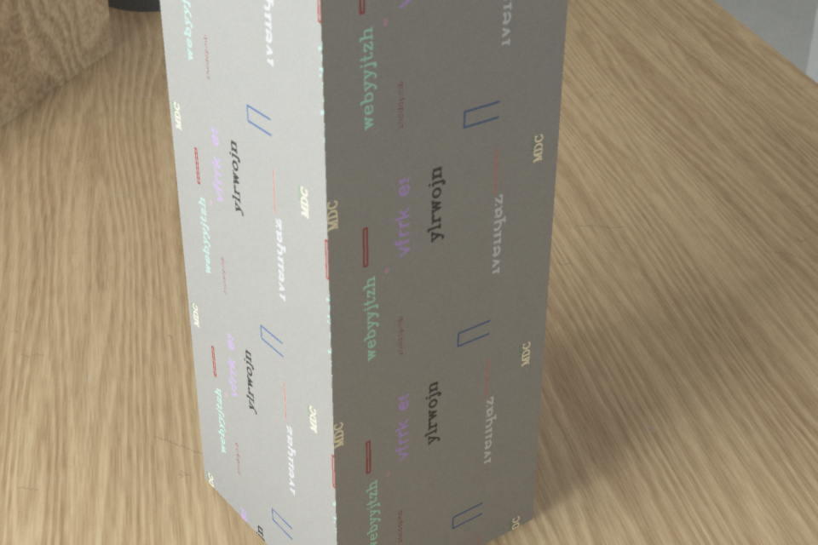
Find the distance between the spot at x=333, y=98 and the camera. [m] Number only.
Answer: 0.277
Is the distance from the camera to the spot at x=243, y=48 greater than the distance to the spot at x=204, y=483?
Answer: Nope
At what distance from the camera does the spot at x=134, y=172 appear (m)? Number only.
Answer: 0.592
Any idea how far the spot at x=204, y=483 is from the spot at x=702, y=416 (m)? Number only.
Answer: 0.165
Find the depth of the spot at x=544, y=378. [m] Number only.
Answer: 0.452
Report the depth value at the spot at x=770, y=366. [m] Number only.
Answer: 0.459
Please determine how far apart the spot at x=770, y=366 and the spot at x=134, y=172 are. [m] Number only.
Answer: 0.297
